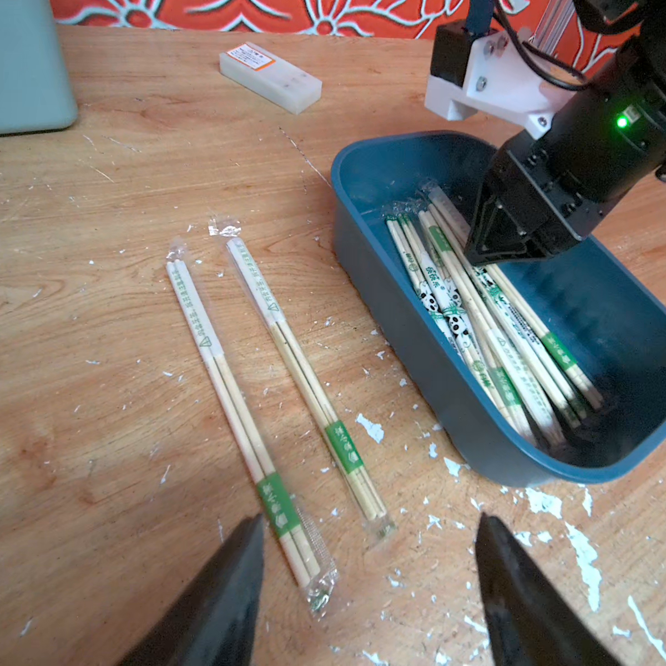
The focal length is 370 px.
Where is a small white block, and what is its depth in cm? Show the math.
Location: (271, 77)
Edge pixels: (226, 52), (315, 101)
Size in the image = √((315 − 226)² + (101 − 52)²) = 102 px
True size ≈ 10.3 cm
Depth = focal length × true size / size in the image = 370 × 10.3 / 102 = 37.4 cm
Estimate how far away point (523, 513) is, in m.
0.217
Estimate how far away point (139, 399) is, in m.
0.201
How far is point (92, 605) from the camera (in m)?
0.153
